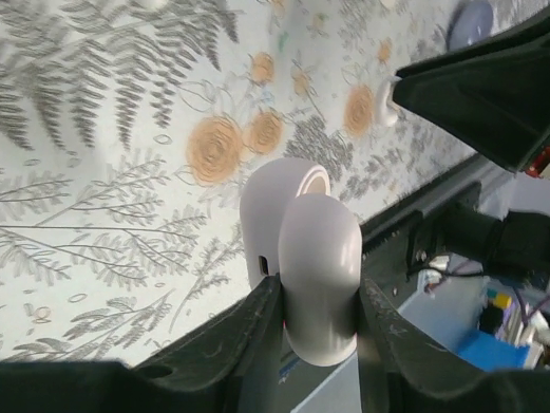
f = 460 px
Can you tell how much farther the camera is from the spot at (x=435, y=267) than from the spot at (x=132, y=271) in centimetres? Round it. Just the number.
31

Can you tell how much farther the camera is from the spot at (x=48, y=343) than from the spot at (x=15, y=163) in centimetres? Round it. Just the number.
3

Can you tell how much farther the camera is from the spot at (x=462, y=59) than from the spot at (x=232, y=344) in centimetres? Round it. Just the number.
15

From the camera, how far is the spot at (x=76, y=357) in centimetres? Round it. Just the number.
24

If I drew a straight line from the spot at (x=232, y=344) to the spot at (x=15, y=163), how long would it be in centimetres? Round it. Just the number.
15

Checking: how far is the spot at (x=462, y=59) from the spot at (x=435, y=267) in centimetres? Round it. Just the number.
37

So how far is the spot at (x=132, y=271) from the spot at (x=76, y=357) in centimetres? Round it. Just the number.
5

